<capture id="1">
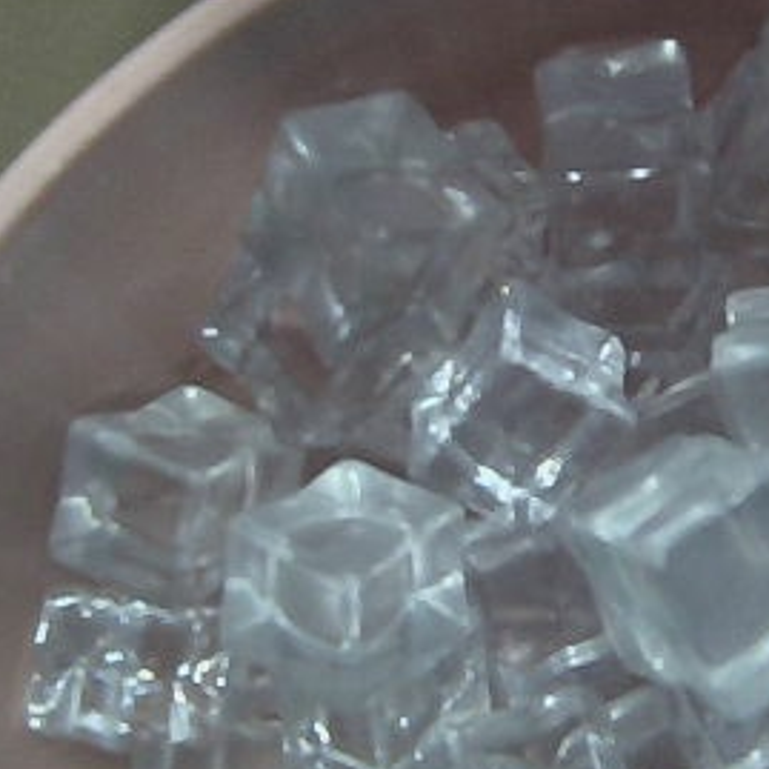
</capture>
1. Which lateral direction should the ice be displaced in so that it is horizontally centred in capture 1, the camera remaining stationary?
right
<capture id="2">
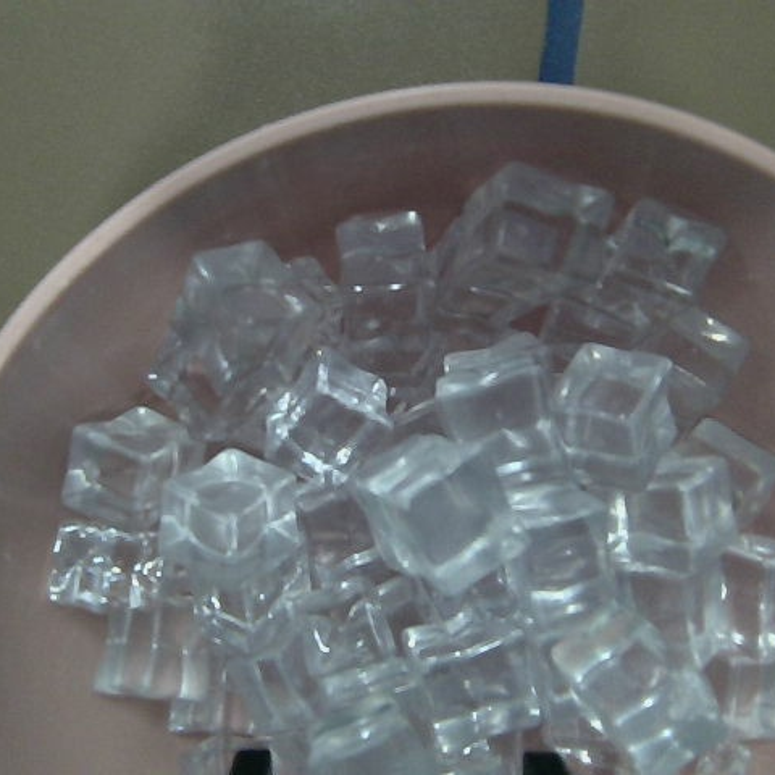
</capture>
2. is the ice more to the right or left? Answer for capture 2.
left
